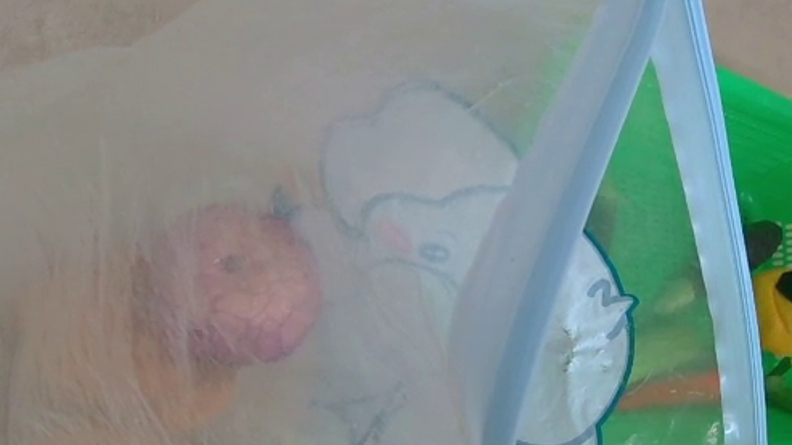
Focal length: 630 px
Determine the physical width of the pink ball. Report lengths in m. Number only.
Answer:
0.081
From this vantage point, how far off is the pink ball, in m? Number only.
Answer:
0.309
